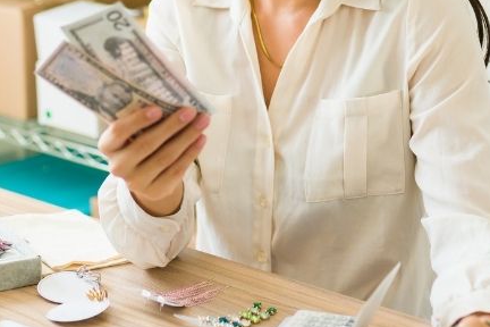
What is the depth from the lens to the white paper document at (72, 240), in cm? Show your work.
Edge pixels: (2, 219), (126, 261)
Physical span across the view ~ 16.9 cm
Span in pixels = sqrt((126 - 2)**2 + (261 - 219)**2) = 131 px
Focal length ~ 1230 px
Distance from the camera = focal length * physical span / span in pixels = 1230 * 16.9 / 131 = 158.7 cm
